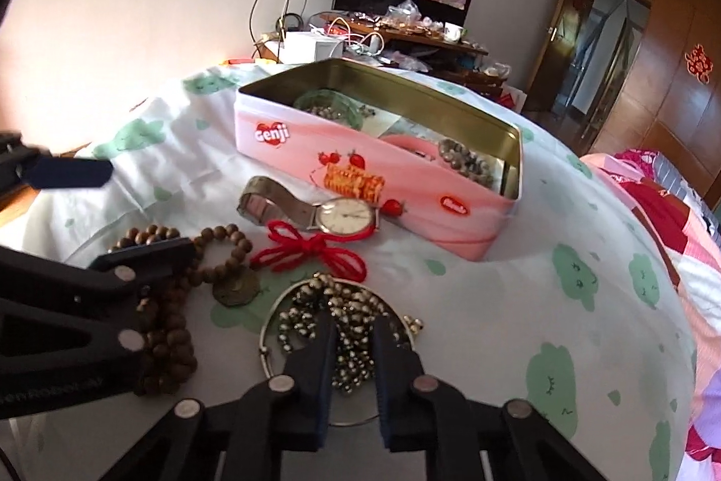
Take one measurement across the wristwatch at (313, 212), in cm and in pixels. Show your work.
Real size ≈ 7.4 cm
Opposite edges: (241, 195), (375, 227)
Size in pixels = √((375 - 241)² + (227 - 195)²) = 138 px
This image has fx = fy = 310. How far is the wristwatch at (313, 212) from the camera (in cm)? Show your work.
Depth = focal length · real size / size in pixels = 310 · 7.4 / 138 = 16.6 cm
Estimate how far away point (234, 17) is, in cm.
102.9
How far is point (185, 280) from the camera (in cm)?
12.6
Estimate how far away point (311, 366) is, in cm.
8.5
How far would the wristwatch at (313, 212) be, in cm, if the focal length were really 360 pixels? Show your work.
Depth = focal length · real size / size in pixels = 360 · 7.4 / 138 = 19.3 cm
